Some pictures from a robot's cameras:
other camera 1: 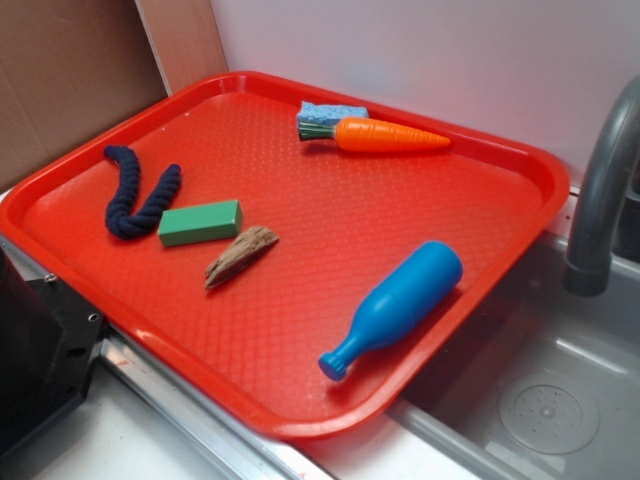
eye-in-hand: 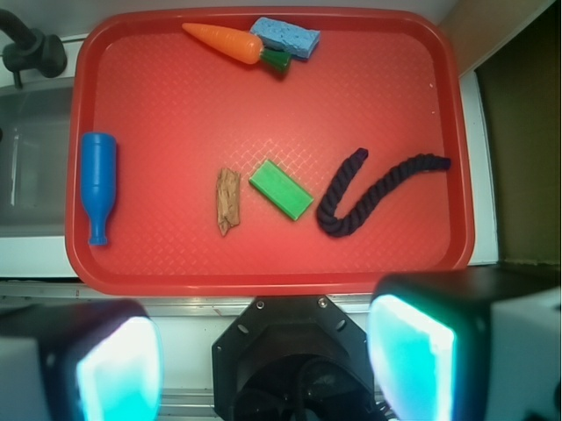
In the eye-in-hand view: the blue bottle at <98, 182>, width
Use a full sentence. In reality, the blue bottle at <98, 182> is 3.2 cm wide.
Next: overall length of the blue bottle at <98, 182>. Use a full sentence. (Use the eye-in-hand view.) The estimated length of the blue bottle at <98, 182> is 10.9 cm.
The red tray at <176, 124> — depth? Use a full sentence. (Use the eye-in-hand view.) The red tray at <176, 124> lies at roughly 29.7 cm from the camera.
